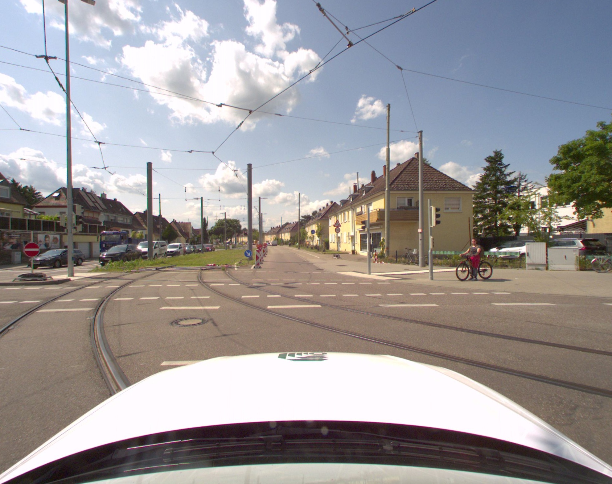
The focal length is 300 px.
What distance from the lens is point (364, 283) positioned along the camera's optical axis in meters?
12.1

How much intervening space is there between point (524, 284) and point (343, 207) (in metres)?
34.9

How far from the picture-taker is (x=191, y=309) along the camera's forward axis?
6849 mm

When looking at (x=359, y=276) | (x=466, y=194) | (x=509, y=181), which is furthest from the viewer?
(x=509, y=181)

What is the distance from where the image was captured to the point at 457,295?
8.97 m

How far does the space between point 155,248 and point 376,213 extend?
22.1m

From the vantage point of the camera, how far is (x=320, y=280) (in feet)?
42.9

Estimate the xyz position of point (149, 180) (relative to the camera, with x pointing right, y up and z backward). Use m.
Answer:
(-13.51, 5.22, -25.37)

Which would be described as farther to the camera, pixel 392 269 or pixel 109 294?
pixel 392 269

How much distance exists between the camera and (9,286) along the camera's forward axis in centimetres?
1130

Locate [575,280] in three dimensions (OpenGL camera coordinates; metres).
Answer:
(10.50, -1.47, -11.97)

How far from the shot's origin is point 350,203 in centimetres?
4213

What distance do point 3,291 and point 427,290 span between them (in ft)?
47.2

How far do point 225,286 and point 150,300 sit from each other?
297 centimetres

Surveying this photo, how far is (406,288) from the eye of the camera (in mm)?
10464

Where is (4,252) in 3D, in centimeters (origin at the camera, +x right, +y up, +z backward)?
(-2725, -97, -2635)

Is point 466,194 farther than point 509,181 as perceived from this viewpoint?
No

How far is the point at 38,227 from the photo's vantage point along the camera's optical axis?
30.3 meters

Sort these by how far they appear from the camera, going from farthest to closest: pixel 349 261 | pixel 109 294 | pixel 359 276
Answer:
pixel 349 261
pixel 359 276
pixel 109 294

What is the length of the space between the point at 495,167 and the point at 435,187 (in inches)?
770

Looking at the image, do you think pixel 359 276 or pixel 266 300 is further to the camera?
pixel 359 276

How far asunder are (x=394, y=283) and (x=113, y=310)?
9745 mm

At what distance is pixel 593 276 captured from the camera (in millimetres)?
12869
